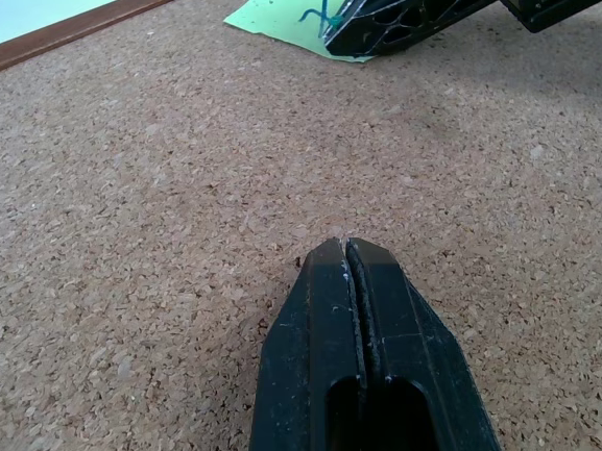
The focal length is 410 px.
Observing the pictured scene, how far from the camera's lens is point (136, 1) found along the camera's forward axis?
0.21 m

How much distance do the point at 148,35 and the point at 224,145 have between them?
0.09 meters

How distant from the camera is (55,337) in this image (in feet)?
0.32

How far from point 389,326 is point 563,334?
5.9 cm

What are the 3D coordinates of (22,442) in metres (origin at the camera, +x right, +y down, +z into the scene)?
(-0.058, 0.045, 0.086)

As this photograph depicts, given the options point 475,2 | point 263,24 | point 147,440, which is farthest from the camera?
point 263,24

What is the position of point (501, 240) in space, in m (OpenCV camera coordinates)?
(0.056, 0.004, 0.115)

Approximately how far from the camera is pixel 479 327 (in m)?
0.10

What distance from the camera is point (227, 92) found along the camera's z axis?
0.16 metres

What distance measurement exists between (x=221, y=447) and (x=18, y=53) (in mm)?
185

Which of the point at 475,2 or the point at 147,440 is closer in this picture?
the point at 147,440

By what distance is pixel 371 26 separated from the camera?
0.16 metres

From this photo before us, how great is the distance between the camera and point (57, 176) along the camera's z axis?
0.431 ft

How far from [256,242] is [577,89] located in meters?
0.14

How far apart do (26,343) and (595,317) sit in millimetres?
139

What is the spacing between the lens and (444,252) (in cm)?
11.2

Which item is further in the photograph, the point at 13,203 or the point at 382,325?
the point at 13,203

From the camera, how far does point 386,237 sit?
0.379ft

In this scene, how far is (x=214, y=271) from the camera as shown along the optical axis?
109mm

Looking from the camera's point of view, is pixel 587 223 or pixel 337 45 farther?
pixel 337 45

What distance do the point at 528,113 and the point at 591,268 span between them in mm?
67

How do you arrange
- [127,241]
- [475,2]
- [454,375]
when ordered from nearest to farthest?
[454,375] → [127,241] → [475,2]

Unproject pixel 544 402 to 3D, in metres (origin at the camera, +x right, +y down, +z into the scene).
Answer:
(0.053, 0.039, 0.089)
